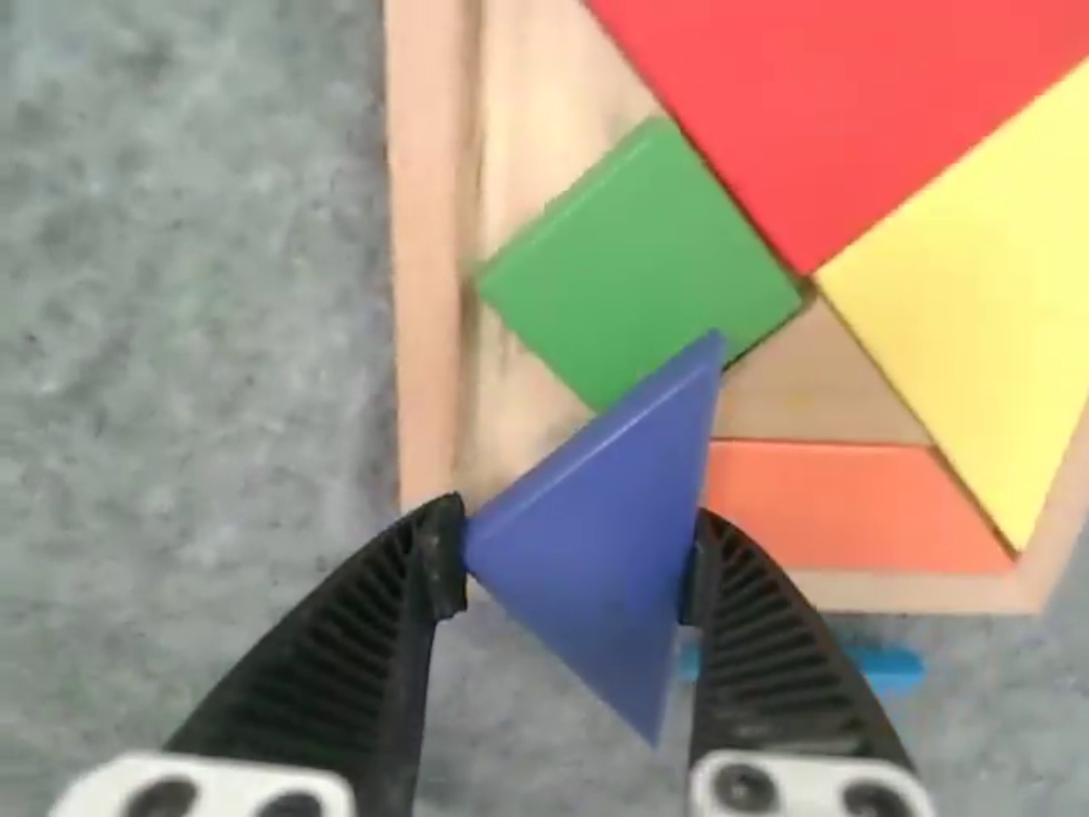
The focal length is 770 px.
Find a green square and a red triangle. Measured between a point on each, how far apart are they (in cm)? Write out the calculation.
Green square: pixel (637, 266), depth ≈ 11.7 cm
Red triangle: pixel (849, 101), depth ≈ 10.7 cm
Offset across the image ≈ 3.5 cm
Depth offset = 11.7 - 10.7 = 1.0 cm
Distance = √(offset across the image² + depth offset²) = √(3.5² + 1.0²) = 3.6 cm
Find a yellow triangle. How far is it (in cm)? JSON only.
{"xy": [980, 324], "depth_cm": 12.4}
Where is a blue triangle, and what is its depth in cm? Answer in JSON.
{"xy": [606, 526], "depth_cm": 11.5}
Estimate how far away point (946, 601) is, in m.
0.152
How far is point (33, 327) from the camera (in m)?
0.126
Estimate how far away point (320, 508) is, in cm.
14.7
